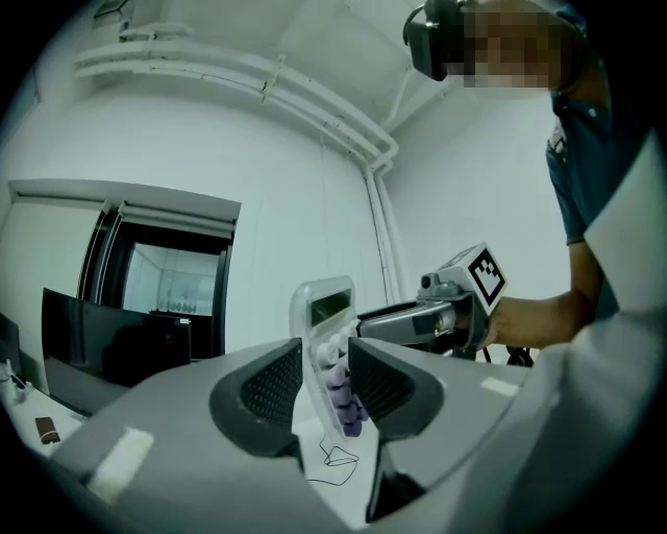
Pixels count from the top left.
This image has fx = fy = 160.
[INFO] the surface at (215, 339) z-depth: 640 millimetres
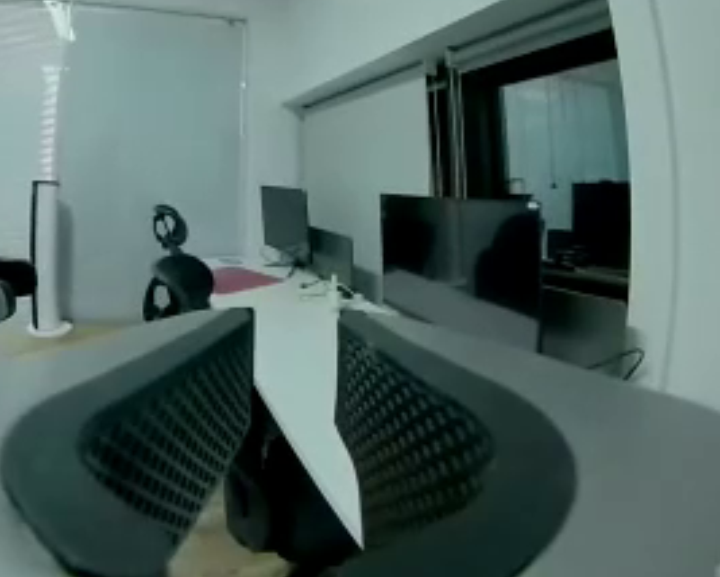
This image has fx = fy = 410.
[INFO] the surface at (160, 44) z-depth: 1971 millimetres
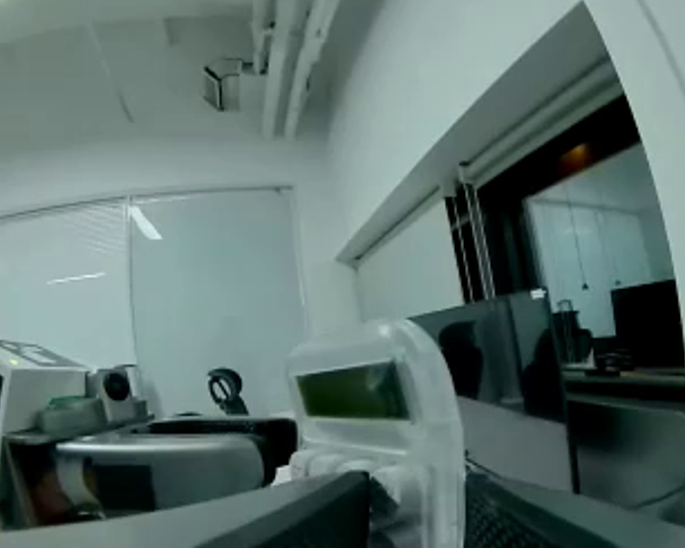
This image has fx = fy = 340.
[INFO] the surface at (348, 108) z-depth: 2030 millimetres
